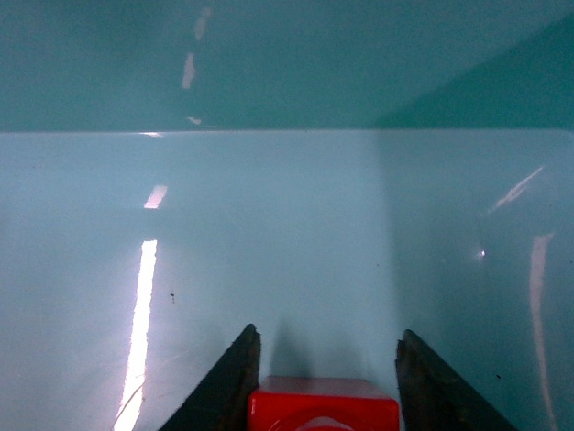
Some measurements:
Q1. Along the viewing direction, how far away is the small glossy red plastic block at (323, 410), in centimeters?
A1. 7.7cm

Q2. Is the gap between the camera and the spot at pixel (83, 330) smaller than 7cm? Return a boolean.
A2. False

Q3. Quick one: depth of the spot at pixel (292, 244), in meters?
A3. 0.120m

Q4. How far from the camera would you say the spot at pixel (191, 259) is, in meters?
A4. 0.120m

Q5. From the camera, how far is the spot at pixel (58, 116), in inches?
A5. 4.9in

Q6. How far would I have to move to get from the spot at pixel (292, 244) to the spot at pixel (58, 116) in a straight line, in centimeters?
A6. 8.9cm

